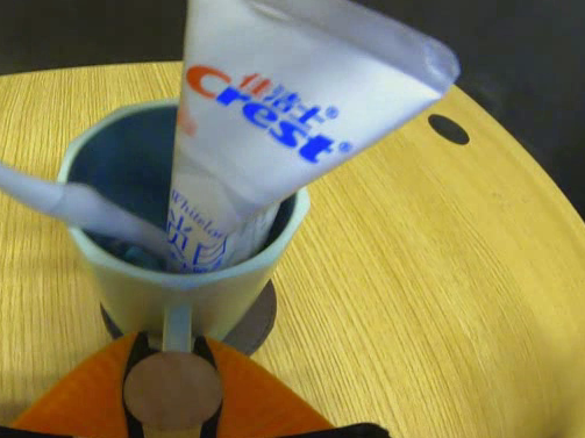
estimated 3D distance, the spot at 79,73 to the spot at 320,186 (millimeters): 264
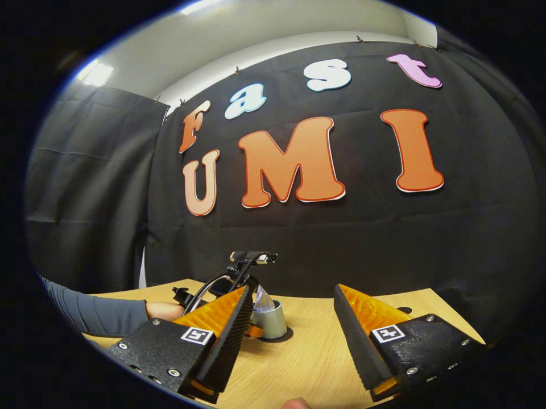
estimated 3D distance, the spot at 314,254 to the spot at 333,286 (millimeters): 131
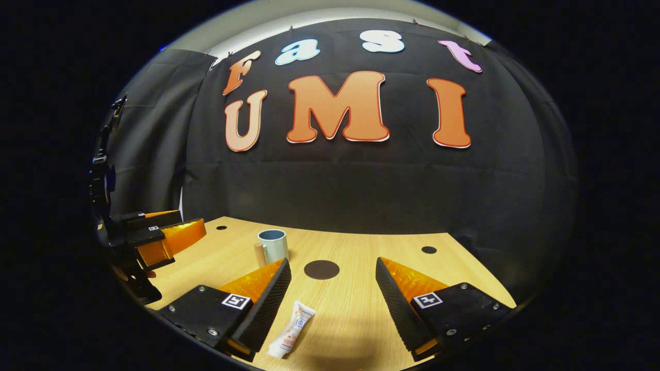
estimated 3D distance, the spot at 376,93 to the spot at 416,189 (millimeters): 373
